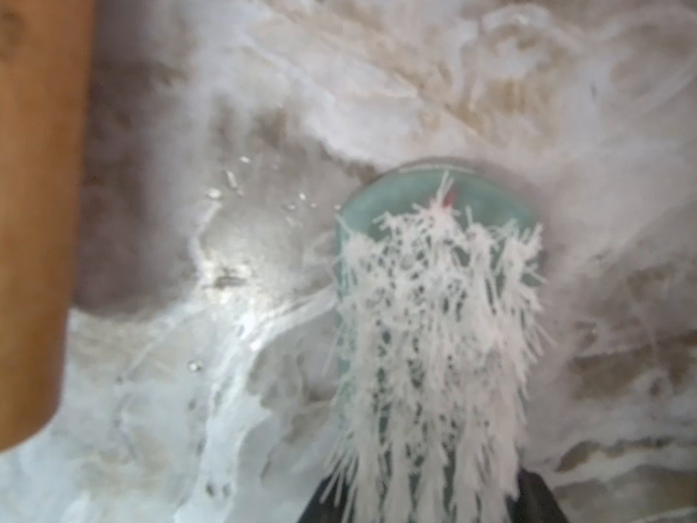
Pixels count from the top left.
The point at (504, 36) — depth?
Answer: 2.8 inches
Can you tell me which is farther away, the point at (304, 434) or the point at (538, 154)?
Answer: the point at (304, 434)
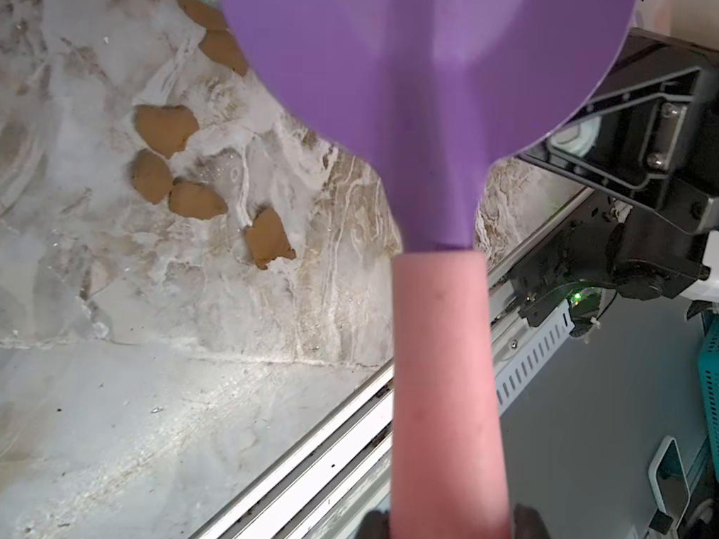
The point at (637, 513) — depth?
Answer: 25.1 inches
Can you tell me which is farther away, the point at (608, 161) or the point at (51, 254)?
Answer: the point at (51, 254)
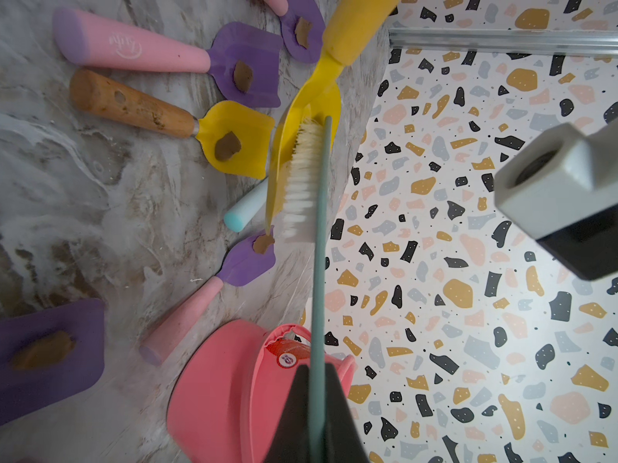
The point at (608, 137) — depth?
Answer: 3.3 inches
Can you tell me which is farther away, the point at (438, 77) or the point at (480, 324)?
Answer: the point at (438, 77)
